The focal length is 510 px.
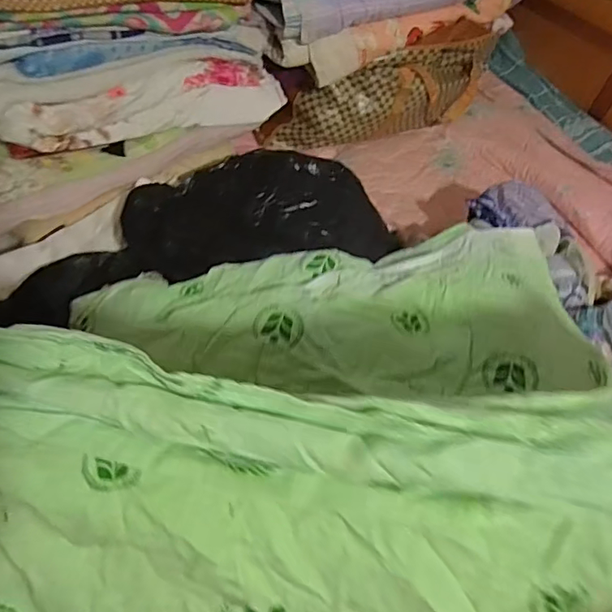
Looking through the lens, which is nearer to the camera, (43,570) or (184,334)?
(43,570)

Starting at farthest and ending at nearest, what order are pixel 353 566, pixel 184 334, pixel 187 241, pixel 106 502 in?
pixel 187 241 → pixel 184 334 → pixel 353 566 → pixel 106 502

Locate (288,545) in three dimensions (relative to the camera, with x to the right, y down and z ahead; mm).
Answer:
(-13, 162, 389)

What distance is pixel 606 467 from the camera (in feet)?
1.060

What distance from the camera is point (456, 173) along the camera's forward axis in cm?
144.0

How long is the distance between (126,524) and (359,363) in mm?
442

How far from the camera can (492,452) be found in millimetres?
320

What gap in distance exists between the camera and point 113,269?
2.982ft

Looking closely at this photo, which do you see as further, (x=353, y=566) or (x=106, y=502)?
(x=353, y=566)

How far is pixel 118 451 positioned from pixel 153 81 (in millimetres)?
840

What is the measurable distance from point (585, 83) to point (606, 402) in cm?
170.9

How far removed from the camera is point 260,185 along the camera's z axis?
948 mm

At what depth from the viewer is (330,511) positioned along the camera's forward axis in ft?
1.288

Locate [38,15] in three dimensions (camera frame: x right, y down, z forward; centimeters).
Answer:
(-42.6, -46.7, 74.6)

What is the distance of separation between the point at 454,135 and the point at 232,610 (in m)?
1.465

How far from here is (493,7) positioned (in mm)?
1310

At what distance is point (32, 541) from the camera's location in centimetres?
36.2

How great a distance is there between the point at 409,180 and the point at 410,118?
6.80 inches

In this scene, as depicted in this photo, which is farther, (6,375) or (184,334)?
(184,334)

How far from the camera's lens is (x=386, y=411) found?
331 mm

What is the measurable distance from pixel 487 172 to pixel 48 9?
1156mm

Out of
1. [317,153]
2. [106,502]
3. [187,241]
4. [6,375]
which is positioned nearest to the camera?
[6,375]

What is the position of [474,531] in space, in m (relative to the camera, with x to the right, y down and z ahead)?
(0.118, 0.154, 0.393)
